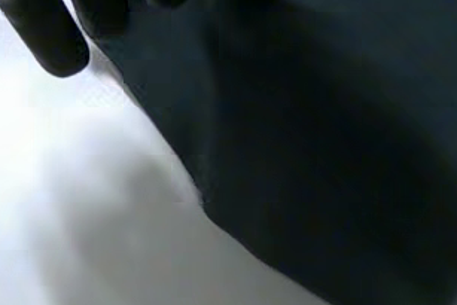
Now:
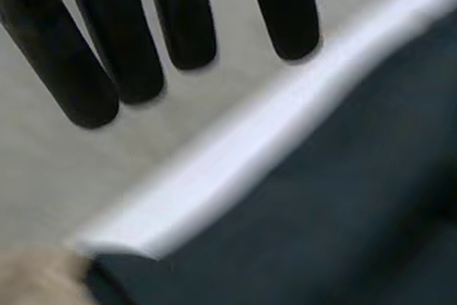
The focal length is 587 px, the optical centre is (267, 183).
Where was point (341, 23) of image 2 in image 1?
out of view
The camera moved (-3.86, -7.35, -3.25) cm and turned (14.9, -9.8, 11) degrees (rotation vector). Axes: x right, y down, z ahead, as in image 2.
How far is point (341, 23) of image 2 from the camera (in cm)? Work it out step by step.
In image 1: out of view, so can't triangulate
Estimated depth ≈ 83.7 cm
